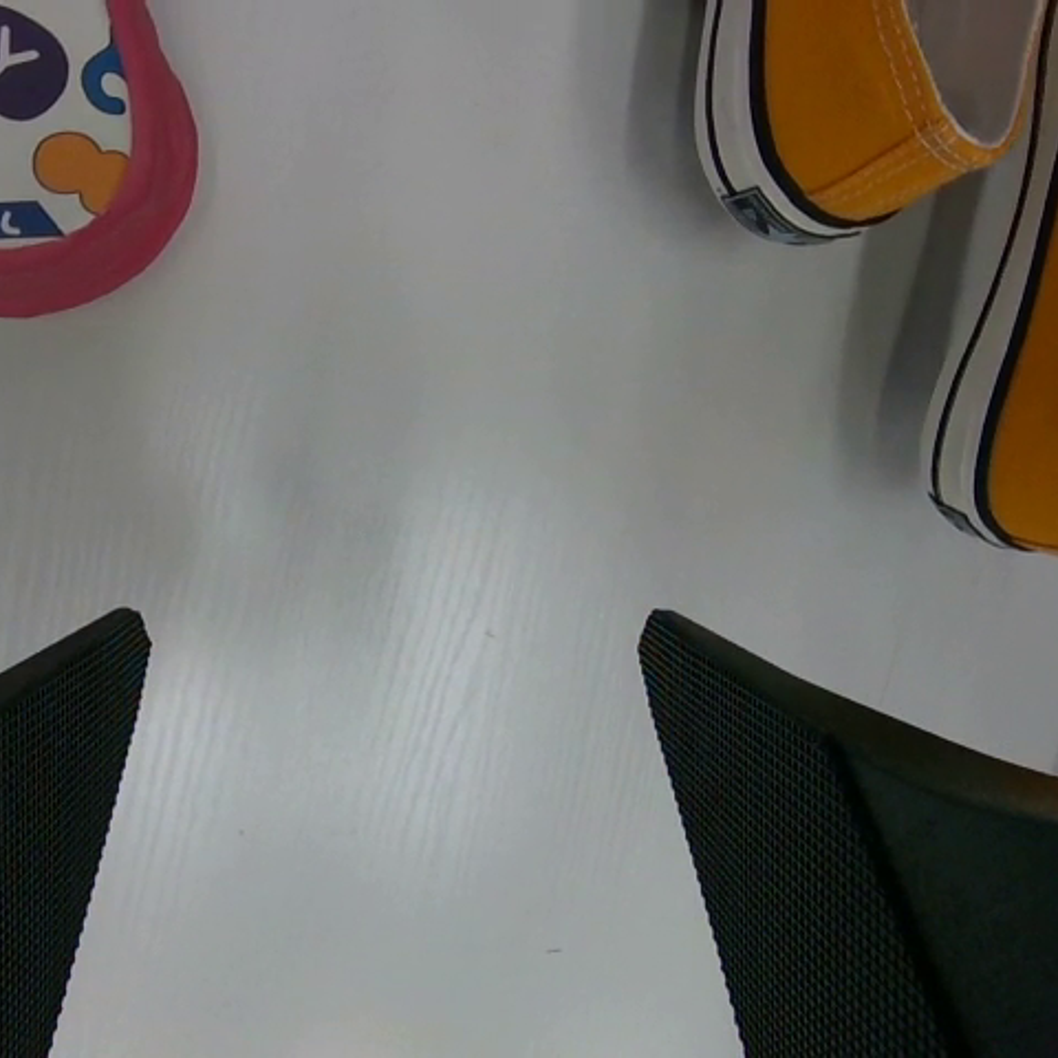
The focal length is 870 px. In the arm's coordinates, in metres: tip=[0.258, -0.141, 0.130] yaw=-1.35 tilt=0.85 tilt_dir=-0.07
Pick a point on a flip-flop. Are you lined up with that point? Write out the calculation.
Flip-flop: pixel (16, 177)
Where the gripper would land, going straight down: (275, 568)
Error right in the picture ≈ -0.065 m
Error up in the picture ≈ 0.097 m
Picture right, in the arm's axes = (cos(yaw), sin(yaw)) = (cos(-1.35), sin(-1.35)) = (0.219, -0.976)
Picture up, in the arm's axes = (-sin(yaw), cos(yaw)) = (0.976, 0.219)
Move = error right × picture right + error up × picture up = -0.065 × (0.219, -0.976) + 0.097 × (0.976, 0.219) = (0.080, 0.085) m
Goal = tip + move = (0.258, -0.141) + (0.080, 0.085) = (0.338, -0.056) m
Length of the move = √(0.080² + 0.085²) = 0.117 m
Lined up (within 0.02 m)? 0.117 ≥ 0.02, so no
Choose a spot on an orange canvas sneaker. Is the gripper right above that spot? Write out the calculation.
Orange canvas sneaker: pixel (838, 109)
Where the gripper would land, going straight down: (275, 568)
Error right in the picture ≈ 0.128 m
Error up in the picture ≈ 0.120 m
Picture right, in the arm's axes = (cos(yaw), sin(yaw)) = (cos(-1.35), sin(-1.35)) = (0.219, -0.976)
Picture up, in the arm's axes = (-sin(yaw), cos(yaw)) = (0.976, 0.219)
Move = error right × picture right + error up × picture up = 0.128 × (0.219, -0.976) + 0.120 × (0.976, 0.219) = (0.145, -0.099) m
Goal = tip + move = (0.258, -0.141) + (0.145, -0.099) = (0.403, -0.240) m
Length of the move = √(0.145² + (-0.099)²) = 0.176 m
Lined up (within 0.02 m)? 0.176 ≥ 0.02, so no
